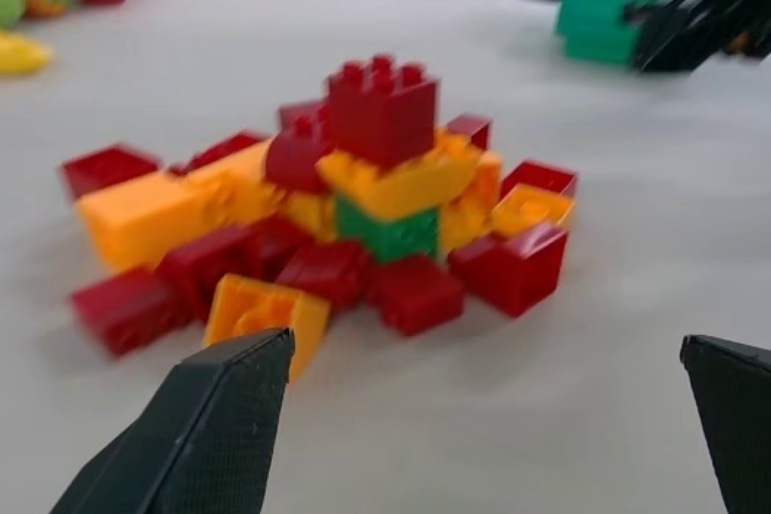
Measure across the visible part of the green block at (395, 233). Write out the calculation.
Actual size ~ 4.4 cm
Endpoints: (337, 226), (438, 239)
Size in pixels = sqrt((438 - 337)**2 + (239 - 226)**2) = 102 px
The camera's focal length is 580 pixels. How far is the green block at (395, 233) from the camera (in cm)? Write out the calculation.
Distance from the camera = focal length * actual size / size in pixels = 580 * 4.4 / 102 = 25.0 cm
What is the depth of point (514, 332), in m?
0.239
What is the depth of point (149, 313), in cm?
21.6
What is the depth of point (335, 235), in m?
0.260
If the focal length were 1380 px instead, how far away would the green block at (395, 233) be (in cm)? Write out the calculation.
Distance from the camera = focal length * actual size / size in pixels = 1380 * 4.4 / 102 = 59.5 cm
